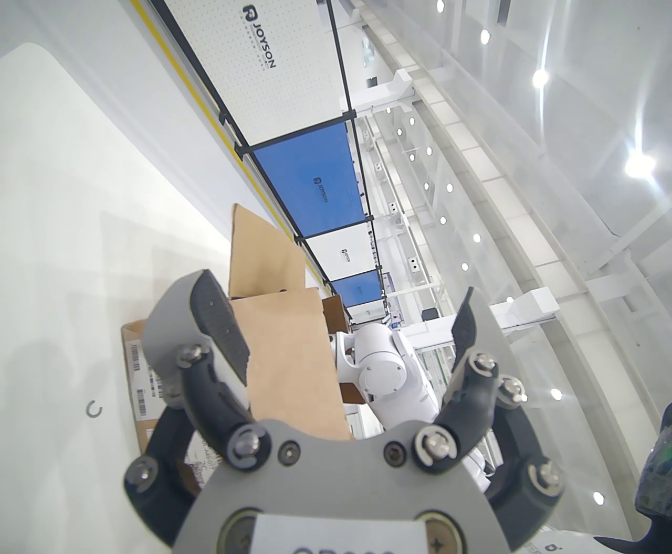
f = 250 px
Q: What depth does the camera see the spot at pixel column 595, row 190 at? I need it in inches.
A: Approximately 146.5 in.
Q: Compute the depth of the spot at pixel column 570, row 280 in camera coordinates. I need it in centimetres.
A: It's 438.7 cm away.
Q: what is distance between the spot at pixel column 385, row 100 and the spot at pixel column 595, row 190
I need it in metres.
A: It comes to 5.111 m.
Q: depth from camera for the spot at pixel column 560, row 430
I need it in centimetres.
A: The spot at pixel column 560, row 430 sits about 442.8 cm away.
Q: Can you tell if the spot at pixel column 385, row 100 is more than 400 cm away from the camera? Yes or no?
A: yes
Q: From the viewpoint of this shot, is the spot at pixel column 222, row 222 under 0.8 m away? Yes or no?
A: no
